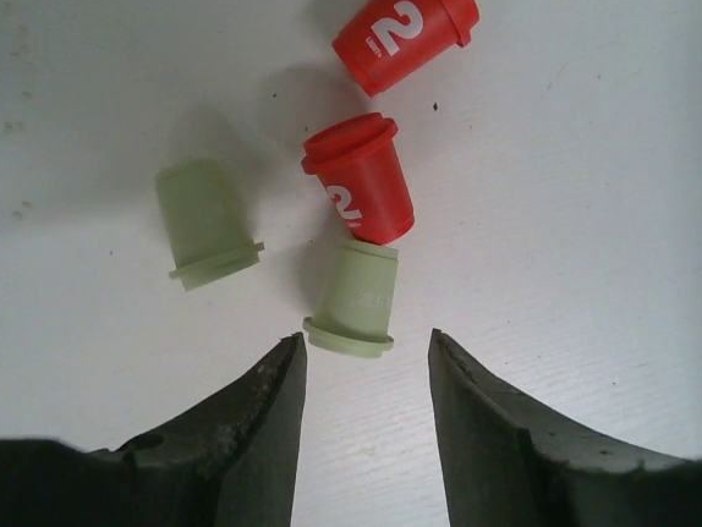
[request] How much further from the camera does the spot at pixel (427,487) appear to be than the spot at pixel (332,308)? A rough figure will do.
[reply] 5 cm.
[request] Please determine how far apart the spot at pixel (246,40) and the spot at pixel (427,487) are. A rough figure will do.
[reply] 21 cm.
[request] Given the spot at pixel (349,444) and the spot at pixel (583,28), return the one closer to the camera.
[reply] The spot at pixel (583,28).
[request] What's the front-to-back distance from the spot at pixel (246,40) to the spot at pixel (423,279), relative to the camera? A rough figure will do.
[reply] 3 cm.
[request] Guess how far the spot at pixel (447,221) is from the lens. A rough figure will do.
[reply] 20 cm.
